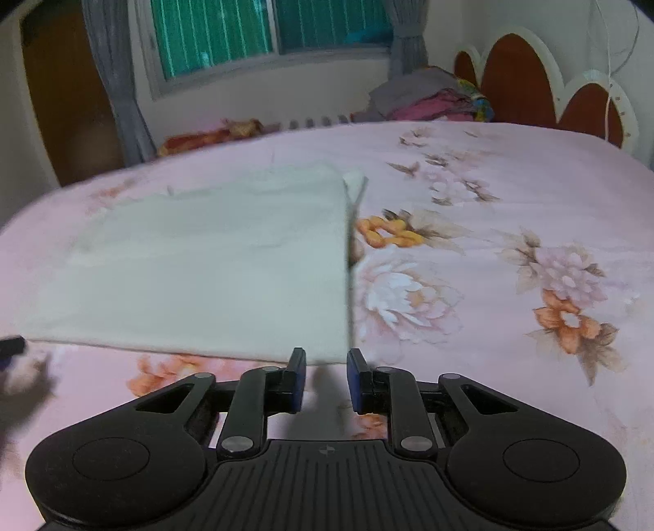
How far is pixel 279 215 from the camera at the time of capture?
0.306m

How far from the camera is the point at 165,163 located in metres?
0.517

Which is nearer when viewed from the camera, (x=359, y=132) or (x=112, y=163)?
(x=359, y=132)

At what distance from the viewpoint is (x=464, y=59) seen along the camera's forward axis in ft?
4.235

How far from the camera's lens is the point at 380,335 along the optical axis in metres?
0.188

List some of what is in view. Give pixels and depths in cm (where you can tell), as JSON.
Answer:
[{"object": "brown door", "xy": [66, 94]}, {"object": "pink floral sheet", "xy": [490, 228], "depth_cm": 26.4}, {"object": "grey curtain", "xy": [118, 90], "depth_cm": 130.0}]

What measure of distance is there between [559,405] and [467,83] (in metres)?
1.600

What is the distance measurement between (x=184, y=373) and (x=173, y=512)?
0.529ft

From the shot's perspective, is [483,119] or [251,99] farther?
[251,99]

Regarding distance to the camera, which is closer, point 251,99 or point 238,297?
point 238,297

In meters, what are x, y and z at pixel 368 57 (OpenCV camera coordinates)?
(0.256, -1.395, 1.494)

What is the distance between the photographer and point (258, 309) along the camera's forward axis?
0.694ft

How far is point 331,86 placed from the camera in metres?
1.608

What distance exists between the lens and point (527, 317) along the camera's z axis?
0.594 ft

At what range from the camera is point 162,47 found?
1.303m

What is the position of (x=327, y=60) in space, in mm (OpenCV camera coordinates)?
(-2, -1362, 1505)

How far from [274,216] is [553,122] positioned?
1181mm

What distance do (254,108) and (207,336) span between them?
1.895m
